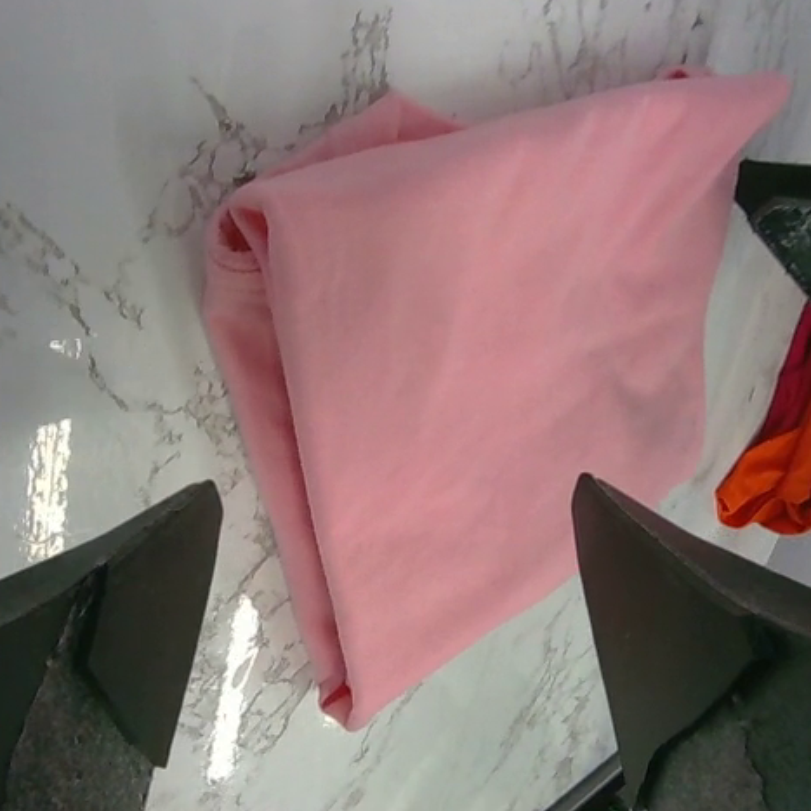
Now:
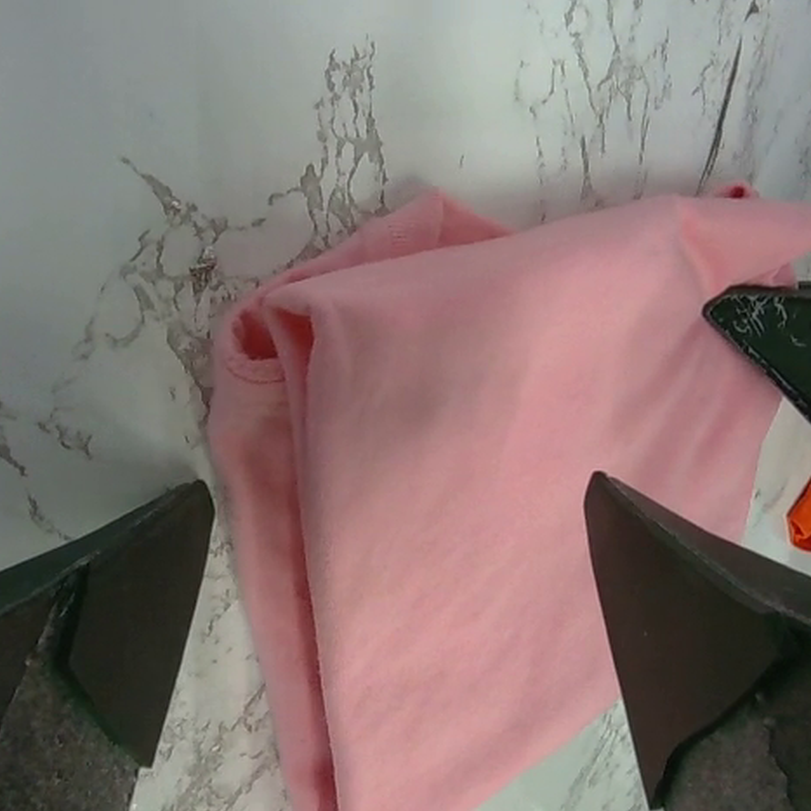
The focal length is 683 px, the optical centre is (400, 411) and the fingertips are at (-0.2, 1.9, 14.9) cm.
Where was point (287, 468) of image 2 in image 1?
[272, 349]
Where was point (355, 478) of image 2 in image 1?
[324, 359]
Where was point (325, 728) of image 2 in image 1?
[324, 579]
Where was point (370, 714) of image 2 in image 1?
[362, 567]
